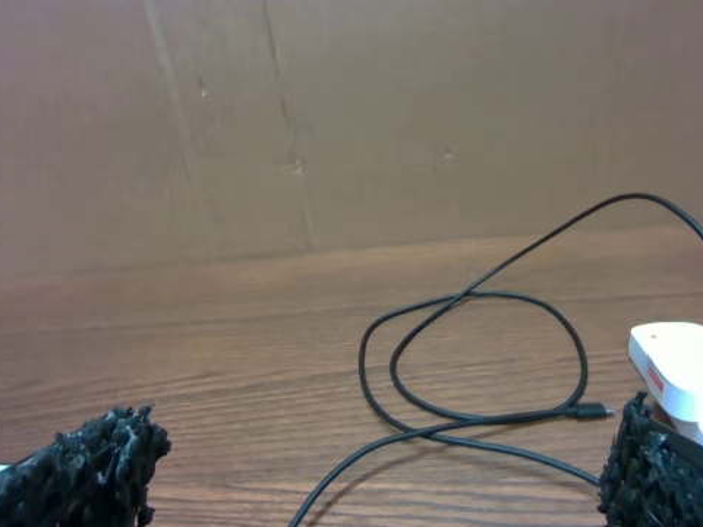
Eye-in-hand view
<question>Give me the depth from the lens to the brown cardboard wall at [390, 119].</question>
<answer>57.5 centimetres.</answer>
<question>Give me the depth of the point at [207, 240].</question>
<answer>68.2 centimetres.</answer>
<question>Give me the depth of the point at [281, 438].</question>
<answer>35.4 centimetres.</answer>
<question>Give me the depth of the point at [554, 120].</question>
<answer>54.5 centimetres.</answer>
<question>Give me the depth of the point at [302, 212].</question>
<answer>64.3 centimetres.</answer>
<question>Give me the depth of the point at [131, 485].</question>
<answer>8.9 centimetres.</answer>
